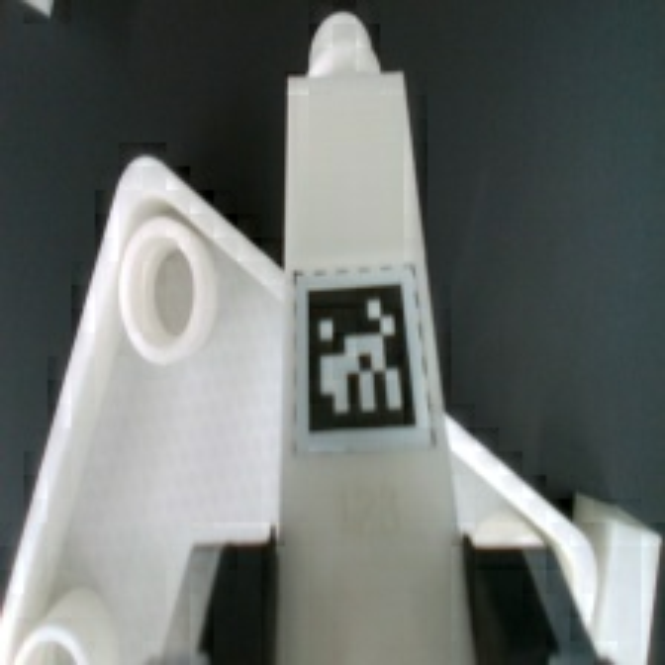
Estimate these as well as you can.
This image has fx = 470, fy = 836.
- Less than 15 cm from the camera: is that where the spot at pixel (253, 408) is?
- no
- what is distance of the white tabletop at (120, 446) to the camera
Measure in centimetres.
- 21.1 cm
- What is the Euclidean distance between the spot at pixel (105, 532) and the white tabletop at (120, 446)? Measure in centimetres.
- 2.3 cm
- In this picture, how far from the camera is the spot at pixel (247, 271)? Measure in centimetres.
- 20.1 cm
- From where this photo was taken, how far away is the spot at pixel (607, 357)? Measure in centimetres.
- 21.9 cm
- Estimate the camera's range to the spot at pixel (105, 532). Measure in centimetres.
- 21.1 cm
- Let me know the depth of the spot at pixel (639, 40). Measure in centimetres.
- 21.8 cm
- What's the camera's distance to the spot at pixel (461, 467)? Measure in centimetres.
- 21.4 cm
